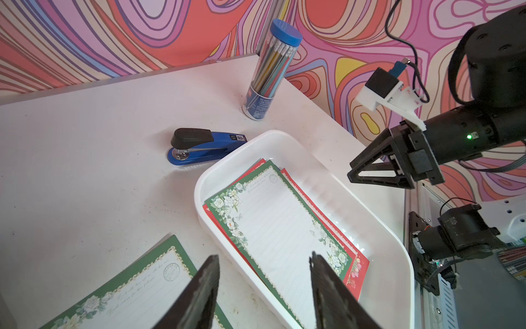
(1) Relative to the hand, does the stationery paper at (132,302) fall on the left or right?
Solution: For alignment with the stationery paper at (132,302), the direction of travel is left.
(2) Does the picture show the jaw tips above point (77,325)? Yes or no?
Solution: Yes.
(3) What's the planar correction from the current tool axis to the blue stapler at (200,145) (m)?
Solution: To center the blue stapler at (200,145) on the tool axis, the gripper moves 0.114 m to the left and 0.035 m down.
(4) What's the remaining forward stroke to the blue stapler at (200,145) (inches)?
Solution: Ignoring sideways offset, the blue stapler at (200,145) is ahead of the fingertips along the tool axis by 9.5 in.
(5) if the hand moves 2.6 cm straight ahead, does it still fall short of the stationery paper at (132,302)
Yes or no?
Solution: yes
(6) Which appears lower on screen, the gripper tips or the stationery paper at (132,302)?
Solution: The stationery paper at (132,302) is lower in the picture.
